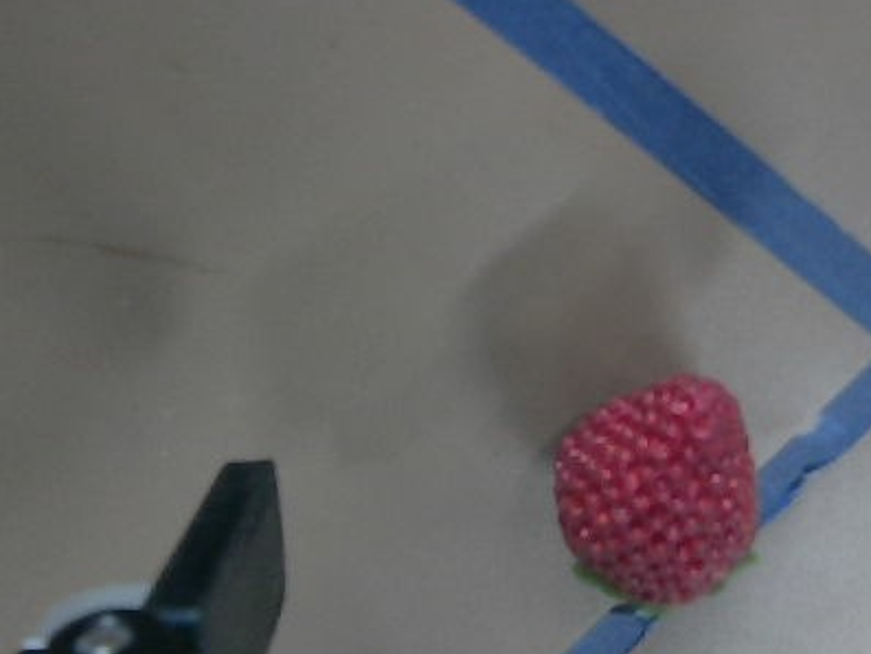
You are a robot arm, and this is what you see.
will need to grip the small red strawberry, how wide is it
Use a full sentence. The estimated width of the small red strawberry is 2.9 centimeters.
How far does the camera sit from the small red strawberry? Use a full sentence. The small red strawberry lies at roughly 14.3 centimeters from the camera.
